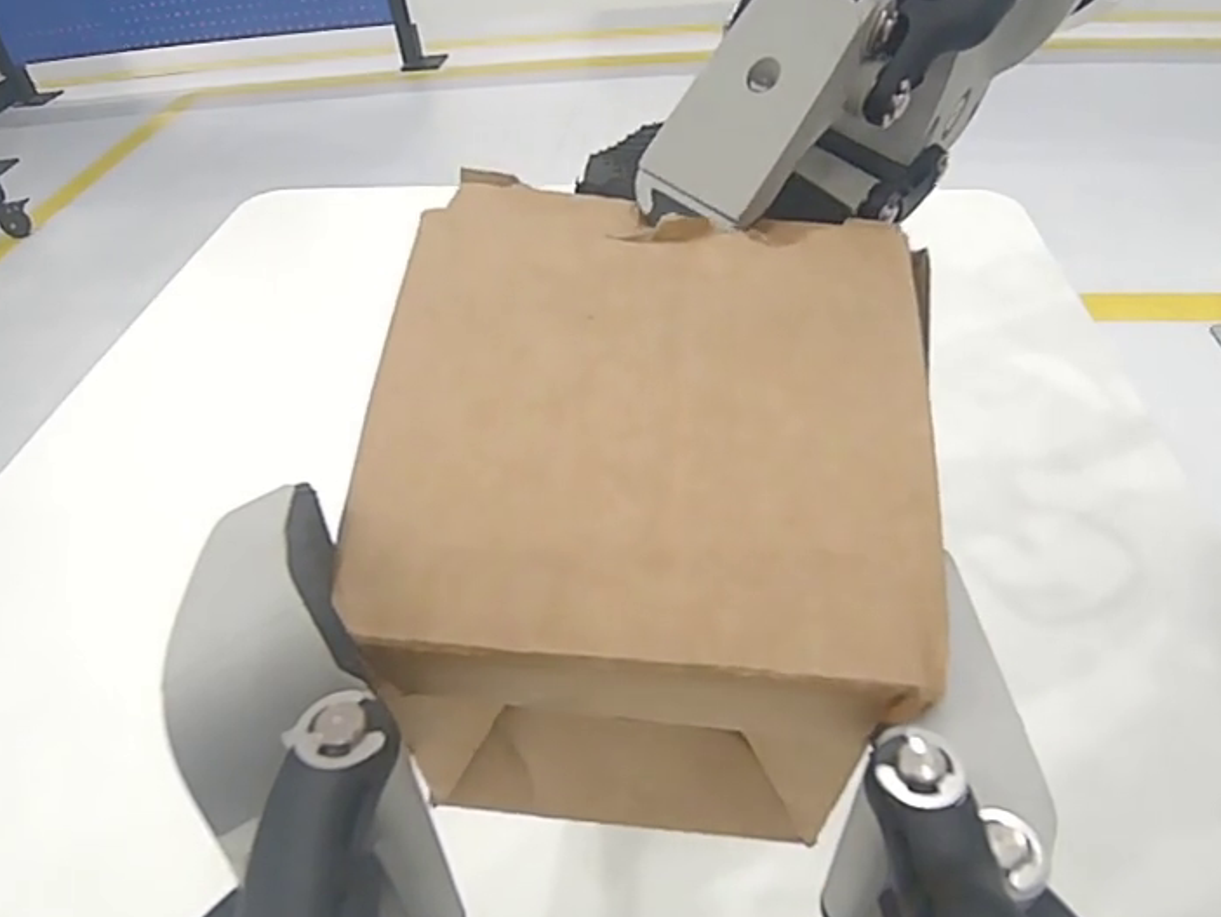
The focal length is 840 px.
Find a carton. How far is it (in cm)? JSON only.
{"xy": [651, 448], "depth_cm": 11.5}
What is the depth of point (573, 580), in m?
0.104
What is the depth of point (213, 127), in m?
2.561
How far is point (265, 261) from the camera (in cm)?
57.3
